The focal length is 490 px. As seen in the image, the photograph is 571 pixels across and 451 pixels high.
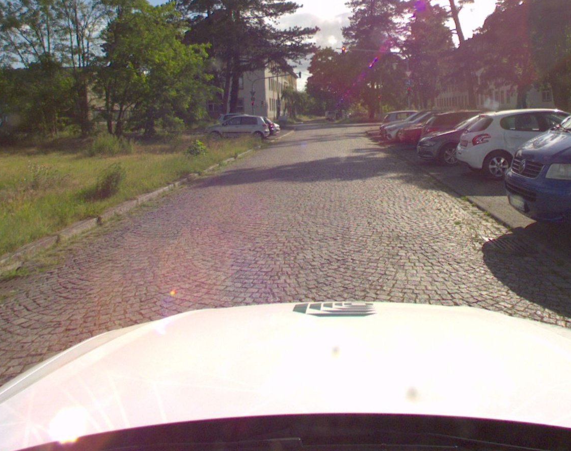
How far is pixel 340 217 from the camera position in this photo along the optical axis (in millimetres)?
7091

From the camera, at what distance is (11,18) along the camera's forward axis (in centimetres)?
2383

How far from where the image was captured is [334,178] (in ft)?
36.2

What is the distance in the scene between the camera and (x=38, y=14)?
26.9 metres

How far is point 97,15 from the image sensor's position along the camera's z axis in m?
24.5

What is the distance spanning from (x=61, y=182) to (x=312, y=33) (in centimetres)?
4052

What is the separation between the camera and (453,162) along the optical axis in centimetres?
1312

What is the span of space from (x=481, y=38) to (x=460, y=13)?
1682cm

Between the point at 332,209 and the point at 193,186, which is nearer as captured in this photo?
the point at 332,209

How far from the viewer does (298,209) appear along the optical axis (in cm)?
785

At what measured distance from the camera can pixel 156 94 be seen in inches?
1019

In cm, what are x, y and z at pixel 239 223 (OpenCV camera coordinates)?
(-61, -4, 707)

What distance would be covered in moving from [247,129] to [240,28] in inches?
836

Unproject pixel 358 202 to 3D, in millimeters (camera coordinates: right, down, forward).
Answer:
(1222, -379, 8156)

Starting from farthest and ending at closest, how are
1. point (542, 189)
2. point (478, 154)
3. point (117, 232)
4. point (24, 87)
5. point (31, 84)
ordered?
point (31, 84) > point (24, 87) > point (478, 154) > point (117, 232) > point (542, 189)

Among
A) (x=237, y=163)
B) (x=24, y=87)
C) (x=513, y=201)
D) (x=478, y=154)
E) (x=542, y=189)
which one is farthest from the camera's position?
(x=24, y=87)

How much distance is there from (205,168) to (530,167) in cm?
1020

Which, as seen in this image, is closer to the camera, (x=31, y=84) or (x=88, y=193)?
(x=88, y=193)

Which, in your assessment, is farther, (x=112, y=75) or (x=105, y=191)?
(x=112, y=75)

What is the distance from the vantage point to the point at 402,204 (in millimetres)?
7953

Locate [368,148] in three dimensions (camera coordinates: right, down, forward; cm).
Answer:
(353, -318, 2034)

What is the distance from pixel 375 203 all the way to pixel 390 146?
13578 mm

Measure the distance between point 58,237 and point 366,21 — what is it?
229 ft
